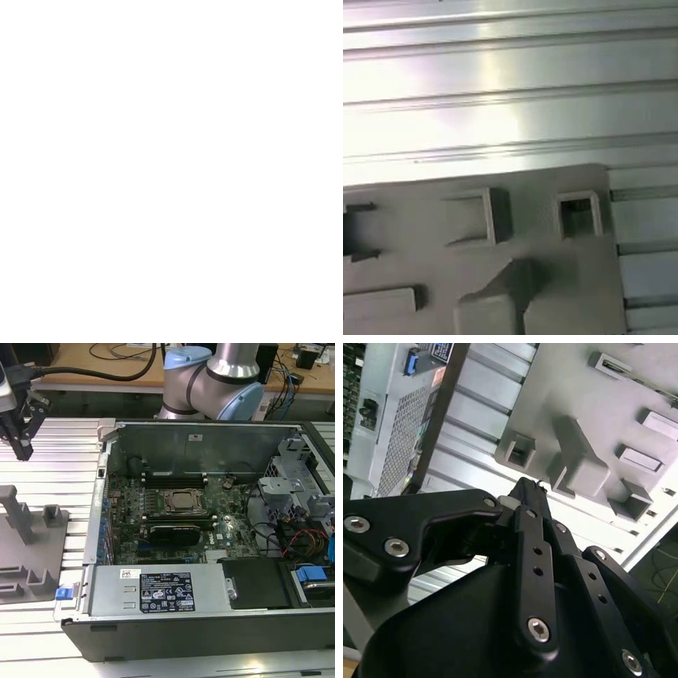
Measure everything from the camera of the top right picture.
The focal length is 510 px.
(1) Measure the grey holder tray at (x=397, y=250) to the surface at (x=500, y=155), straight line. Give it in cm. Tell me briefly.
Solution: 9.9 centimetres or so.
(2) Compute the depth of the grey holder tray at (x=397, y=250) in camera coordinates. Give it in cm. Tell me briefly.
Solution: I'd say 37.7 centimetres.
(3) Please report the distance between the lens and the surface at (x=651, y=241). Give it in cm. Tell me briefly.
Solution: Roughly 35.7 centimetres from the viewpoint.
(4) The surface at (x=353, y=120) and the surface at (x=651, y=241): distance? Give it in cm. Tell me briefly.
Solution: About 23.6 centimetres.
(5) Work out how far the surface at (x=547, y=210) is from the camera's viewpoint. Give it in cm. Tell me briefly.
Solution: The camera is 36.2 centimetres from the surface at (x=547, y=210).
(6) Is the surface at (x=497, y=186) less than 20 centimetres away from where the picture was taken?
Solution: no
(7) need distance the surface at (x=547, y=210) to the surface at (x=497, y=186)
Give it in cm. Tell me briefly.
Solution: Straight line: 4.0 centimetres.
